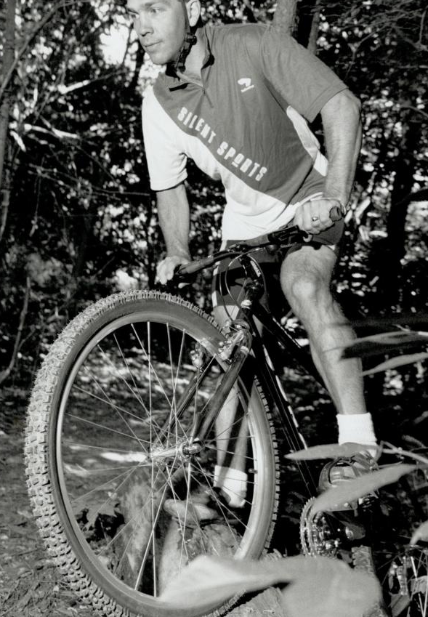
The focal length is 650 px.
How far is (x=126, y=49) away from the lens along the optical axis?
7.29m

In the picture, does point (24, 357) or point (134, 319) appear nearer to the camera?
point (134, 319)

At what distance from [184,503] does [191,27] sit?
5.43ft

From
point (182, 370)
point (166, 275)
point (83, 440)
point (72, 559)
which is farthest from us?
point (182, 370)

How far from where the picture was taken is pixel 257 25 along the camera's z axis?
2.28 metres

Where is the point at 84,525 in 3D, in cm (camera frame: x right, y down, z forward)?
(-51, 86, 257)

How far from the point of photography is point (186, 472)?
2.10 meters

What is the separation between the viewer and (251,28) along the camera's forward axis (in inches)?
87.9

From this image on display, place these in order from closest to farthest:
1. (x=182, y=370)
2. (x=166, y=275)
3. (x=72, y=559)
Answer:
(x=72, y=559) < (x=166, y=275) < (x=182, y=370)

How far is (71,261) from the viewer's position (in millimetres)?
7686

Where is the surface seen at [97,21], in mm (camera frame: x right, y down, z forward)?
(-1053, -2584, 5788)

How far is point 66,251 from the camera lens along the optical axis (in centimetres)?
761

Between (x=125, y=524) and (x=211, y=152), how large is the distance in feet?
4.67

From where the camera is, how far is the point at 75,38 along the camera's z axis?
18.0ft

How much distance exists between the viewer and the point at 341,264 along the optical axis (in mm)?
5572

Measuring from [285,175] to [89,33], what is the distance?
166 inches

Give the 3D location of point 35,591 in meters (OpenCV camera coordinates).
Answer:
(-0.61, 0.96, 2.19)

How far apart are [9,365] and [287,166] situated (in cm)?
406

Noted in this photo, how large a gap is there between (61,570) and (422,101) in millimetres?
4418

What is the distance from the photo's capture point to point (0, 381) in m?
4.92

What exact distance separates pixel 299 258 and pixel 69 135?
469 centimetres

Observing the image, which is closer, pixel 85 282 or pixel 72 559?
pixel 72 559

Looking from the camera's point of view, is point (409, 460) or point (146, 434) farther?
point (146, 434)
